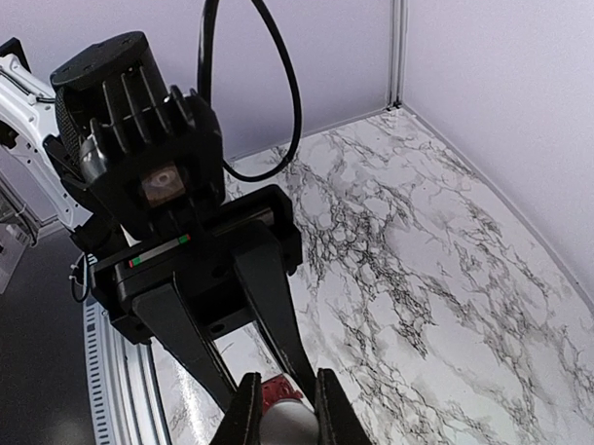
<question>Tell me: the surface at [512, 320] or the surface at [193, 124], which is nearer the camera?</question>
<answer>The surface at [193, 124] is the nearer one.</answer>
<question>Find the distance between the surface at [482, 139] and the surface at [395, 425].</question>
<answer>It comes to 57.2 centimetres.</answer>
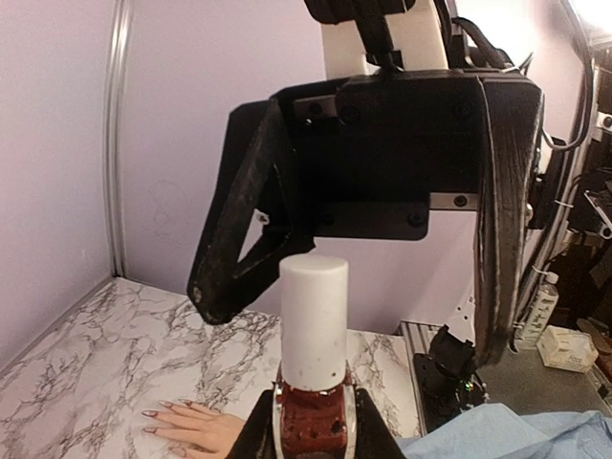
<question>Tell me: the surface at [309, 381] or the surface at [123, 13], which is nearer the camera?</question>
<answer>The surface at [309, 381] is the nearer one.</answer>
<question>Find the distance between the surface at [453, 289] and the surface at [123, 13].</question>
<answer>It comes to 97.8 centimetres.</answer>
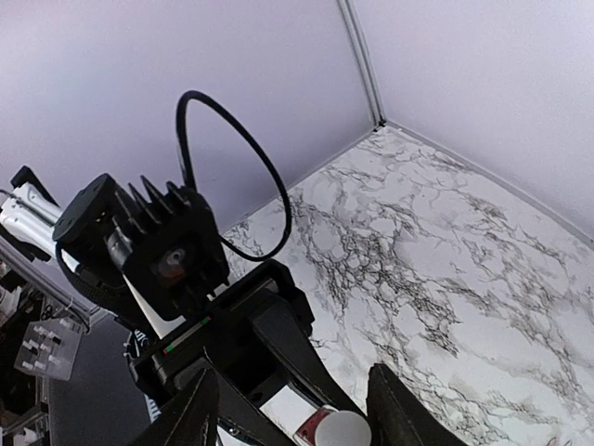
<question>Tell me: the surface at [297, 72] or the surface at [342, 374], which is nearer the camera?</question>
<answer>The surface at [342, 374] is the nearer one.</answer>
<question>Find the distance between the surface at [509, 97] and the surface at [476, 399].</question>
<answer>It comes to 50.0 centimetres.</answer>
